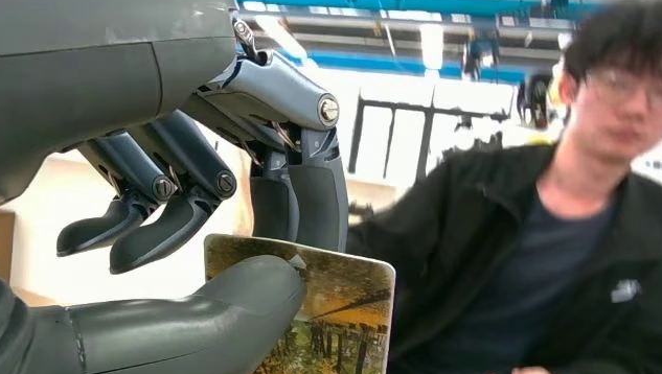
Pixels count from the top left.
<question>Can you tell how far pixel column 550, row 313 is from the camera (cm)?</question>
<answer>Approximately 76.3 cm.</answer>
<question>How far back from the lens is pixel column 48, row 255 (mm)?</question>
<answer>Looks like 708 mm.</answer>
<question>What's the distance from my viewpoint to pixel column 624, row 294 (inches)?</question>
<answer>That's 28.4 in.</answer>
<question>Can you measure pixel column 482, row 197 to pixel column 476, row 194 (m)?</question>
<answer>About 0.012 m, straight-line.</answer>
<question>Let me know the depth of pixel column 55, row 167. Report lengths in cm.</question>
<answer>That's 68.9 cm.</answer>
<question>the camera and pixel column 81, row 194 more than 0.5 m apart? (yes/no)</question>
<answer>yes</answer>
